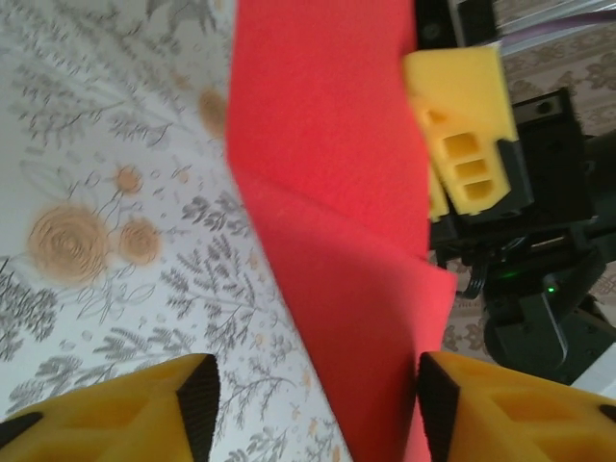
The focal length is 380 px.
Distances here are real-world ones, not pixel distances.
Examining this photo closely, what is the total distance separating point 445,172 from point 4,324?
0.190 meters

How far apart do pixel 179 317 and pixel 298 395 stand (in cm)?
17.1

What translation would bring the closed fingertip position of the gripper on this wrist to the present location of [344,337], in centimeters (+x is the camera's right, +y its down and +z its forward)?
(0.6, -1.0, -0.6)

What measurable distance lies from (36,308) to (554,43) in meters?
0.852

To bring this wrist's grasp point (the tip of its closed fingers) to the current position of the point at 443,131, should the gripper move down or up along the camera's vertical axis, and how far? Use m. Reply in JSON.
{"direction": "up", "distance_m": 0.066}

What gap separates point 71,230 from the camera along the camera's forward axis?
191 mm

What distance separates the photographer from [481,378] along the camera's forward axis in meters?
0.073

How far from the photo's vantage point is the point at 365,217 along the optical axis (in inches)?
3.69

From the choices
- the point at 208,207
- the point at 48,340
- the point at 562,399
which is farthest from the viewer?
the point at 208,207

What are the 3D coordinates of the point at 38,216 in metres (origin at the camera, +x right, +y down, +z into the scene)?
(-0.131, -0.007, 0.178)

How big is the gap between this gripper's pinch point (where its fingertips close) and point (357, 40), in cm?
8.4

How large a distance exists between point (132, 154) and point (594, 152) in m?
0.272

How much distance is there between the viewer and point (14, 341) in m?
0.161

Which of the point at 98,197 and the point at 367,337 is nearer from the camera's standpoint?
the point at 367,337

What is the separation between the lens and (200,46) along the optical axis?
316 mm

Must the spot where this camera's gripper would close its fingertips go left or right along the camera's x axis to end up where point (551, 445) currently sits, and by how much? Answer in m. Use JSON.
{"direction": "right", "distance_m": 0.035}

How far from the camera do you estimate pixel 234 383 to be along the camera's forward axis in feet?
0.929

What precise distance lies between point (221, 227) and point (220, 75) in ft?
0.468

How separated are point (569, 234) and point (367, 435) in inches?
7.78

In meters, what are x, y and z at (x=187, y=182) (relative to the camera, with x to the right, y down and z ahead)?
(-0.091, -0.036, 0.275)

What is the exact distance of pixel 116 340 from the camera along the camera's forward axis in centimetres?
20.3

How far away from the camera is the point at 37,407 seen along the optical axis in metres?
0.066

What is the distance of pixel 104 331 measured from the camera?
198 millimetres

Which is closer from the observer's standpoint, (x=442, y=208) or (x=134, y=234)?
(x=442, y=208)

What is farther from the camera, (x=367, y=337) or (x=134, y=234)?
(x=134, y=234)

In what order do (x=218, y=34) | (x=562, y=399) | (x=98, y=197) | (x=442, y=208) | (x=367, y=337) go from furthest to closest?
(x=218, y=34)
(x=98, y=197)
(x=442, y=208)
(x=367, y=337)
(x=562, y=399)

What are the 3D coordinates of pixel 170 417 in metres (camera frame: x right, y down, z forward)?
(-0.024, 0.032, 0.065)
